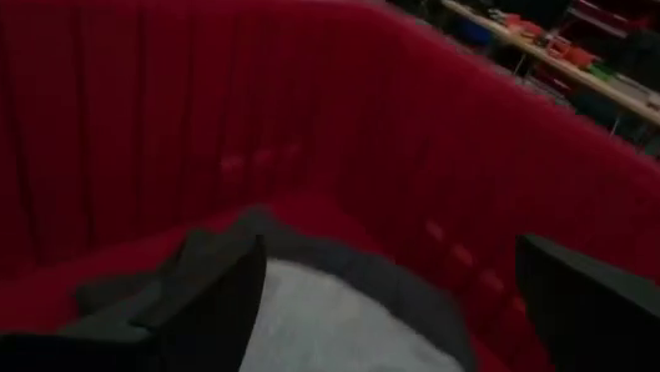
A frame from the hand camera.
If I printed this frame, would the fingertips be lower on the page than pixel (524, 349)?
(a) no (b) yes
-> a
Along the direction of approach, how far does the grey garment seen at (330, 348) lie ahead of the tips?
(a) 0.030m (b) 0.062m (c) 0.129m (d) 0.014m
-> b
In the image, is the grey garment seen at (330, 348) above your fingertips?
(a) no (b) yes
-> a
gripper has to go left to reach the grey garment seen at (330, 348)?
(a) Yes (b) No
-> a
